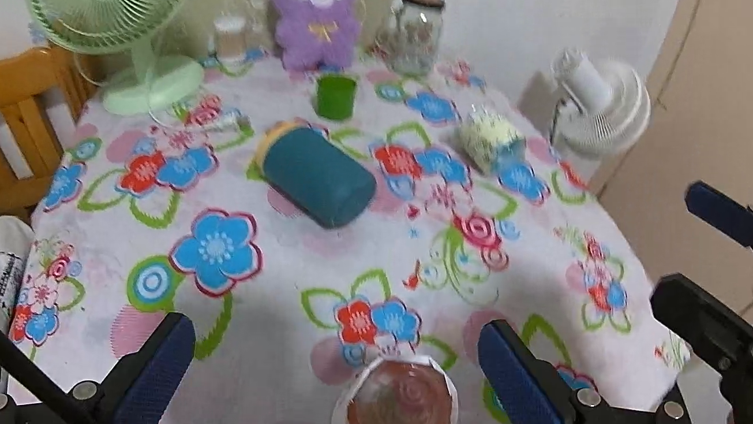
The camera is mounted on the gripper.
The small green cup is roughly 5 cm across.
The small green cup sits 42 cm from the camera.
